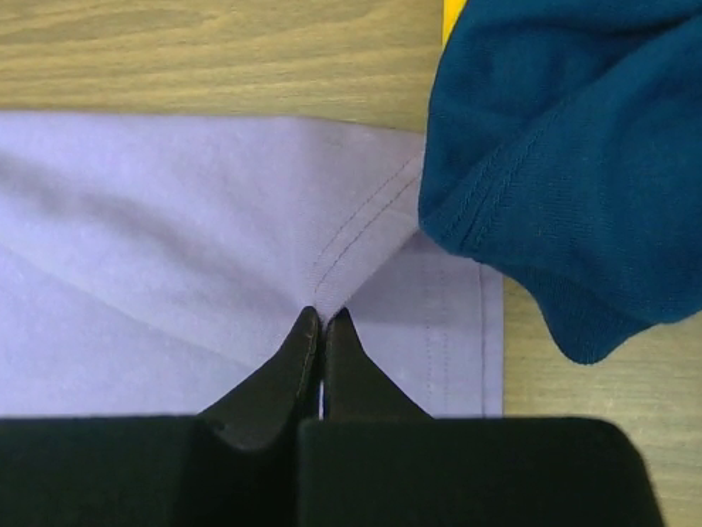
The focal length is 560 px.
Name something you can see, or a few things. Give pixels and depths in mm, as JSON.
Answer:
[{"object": "stitched hem", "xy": [363, 218], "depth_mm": 215}, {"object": "blue shirt", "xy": [614, 88], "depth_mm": 111}]

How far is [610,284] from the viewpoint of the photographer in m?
0.104

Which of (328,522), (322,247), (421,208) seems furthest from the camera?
(322,247)

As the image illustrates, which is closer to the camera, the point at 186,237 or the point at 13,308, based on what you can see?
the point at 186,237

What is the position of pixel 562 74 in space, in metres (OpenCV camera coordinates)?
(0.048, -0.043, 0.126)

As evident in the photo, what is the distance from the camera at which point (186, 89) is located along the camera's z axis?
0.222 m

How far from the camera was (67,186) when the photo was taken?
0.799 ft

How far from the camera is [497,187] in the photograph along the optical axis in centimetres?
11.5

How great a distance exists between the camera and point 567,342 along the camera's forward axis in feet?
0.388

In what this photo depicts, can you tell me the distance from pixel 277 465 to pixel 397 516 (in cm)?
2.1

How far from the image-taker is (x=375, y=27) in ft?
0.660

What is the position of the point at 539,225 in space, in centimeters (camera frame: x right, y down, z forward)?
(3.7, -0.7, 11.0)

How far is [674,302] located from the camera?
3.89 inches

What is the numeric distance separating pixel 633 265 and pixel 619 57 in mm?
53

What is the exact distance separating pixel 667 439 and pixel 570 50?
0.147 metres

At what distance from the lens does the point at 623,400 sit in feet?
0.654

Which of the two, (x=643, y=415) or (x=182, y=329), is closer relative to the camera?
(x=643, y=415)

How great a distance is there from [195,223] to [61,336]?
0.297 ft
